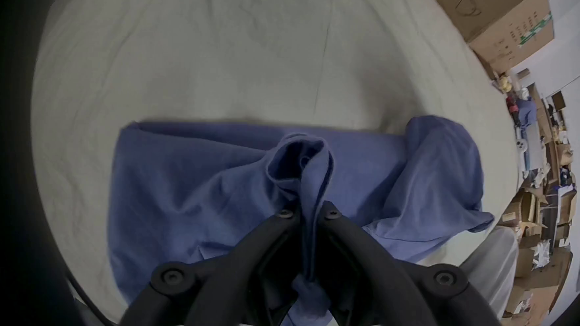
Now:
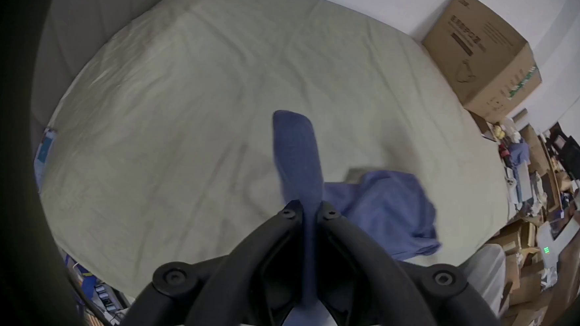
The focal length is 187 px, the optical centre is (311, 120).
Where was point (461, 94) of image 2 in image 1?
[464, 29]
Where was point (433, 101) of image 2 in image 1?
[429, 25]
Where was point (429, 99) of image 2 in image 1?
[424, 21]
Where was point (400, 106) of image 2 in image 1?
[379, 16]
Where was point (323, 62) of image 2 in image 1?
out of view
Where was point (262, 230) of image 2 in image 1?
on the gripper
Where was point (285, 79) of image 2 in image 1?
out of view
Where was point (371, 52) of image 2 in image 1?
out of view
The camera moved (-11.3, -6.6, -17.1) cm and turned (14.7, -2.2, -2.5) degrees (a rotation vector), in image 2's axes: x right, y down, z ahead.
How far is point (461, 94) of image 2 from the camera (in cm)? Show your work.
Match in image 1: (464, 29)
Lens distortion: too large to triangulate
Estimated depth ~ 76.9 cm
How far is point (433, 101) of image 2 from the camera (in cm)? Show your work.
Match in image 1: (429, 25)
Lens distortion: too large to triangulate
Estimated depth ~ 61.8 cm
